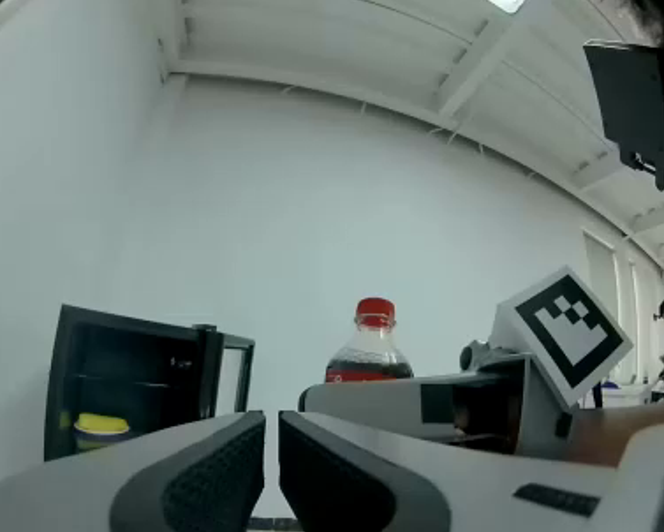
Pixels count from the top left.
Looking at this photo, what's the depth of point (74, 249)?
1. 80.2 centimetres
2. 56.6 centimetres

1

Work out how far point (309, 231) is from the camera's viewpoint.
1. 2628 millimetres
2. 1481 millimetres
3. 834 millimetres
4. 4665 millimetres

2

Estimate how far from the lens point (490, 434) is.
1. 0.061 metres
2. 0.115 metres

2

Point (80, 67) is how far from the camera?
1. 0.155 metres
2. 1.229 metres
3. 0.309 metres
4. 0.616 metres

4

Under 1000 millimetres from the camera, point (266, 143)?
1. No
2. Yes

1

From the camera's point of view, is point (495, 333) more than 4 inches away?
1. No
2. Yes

2

